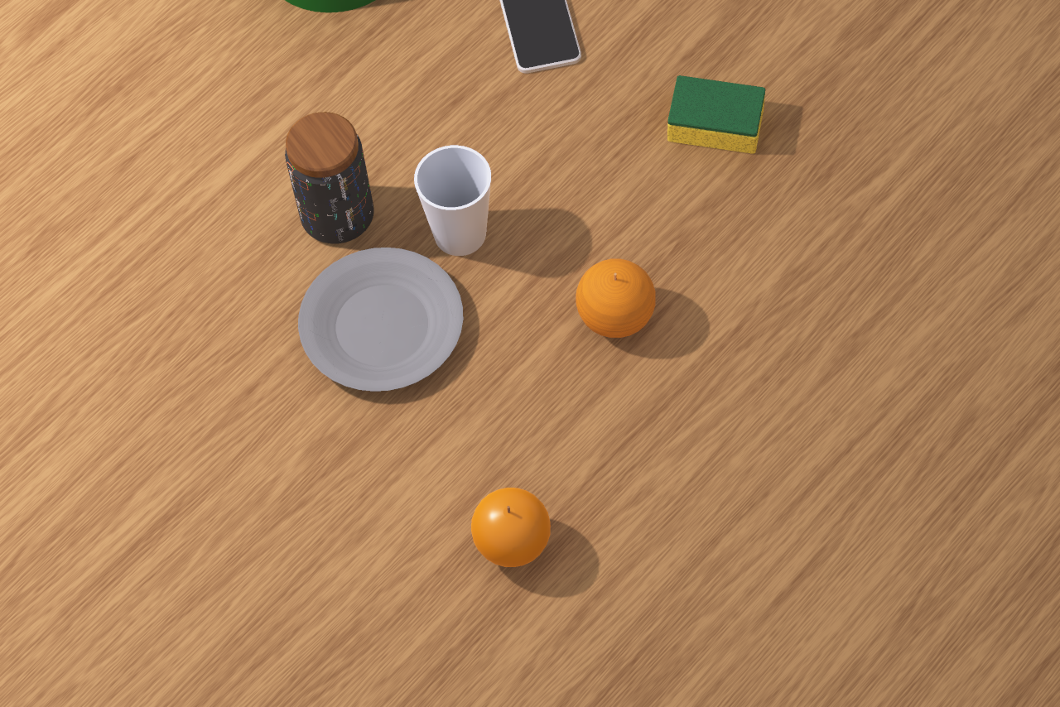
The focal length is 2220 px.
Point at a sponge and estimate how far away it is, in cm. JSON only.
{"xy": [715, 114], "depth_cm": 226.4}
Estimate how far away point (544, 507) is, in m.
2.053
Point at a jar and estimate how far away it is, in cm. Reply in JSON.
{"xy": [329, 177], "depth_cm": 214.8}
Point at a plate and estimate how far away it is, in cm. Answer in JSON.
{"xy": [380, 319], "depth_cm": 220.3}
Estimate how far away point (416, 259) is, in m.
2.220
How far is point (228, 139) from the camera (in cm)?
232.1
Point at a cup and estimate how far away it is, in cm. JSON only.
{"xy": [455, 188], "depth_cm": 222.9}
